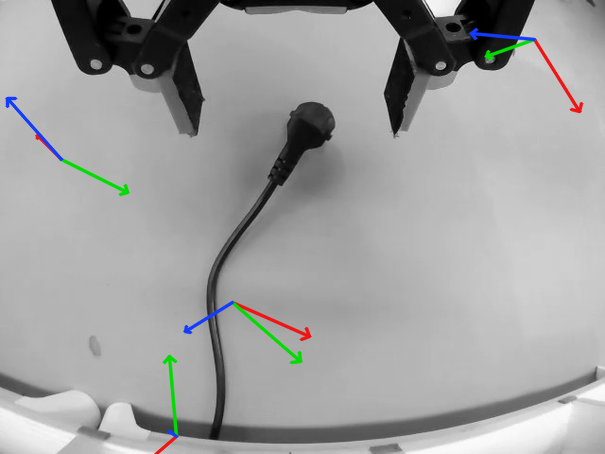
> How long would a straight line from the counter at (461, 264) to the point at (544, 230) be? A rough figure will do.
About 13cm.
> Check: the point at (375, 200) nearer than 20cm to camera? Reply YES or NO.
NO.
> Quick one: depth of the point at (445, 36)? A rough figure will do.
About 9cm.
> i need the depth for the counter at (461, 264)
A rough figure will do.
About 28cm.
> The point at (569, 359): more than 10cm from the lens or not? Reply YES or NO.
YES.
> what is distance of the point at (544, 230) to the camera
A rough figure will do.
About 31cm.
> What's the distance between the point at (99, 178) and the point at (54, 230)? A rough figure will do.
About 6cm.
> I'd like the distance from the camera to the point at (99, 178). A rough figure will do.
About 24cm.
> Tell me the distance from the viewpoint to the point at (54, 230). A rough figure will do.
About 23cm.
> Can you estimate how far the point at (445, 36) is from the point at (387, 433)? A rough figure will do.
About 28cm.
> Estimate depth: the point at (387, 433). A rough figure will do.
About 24cm.
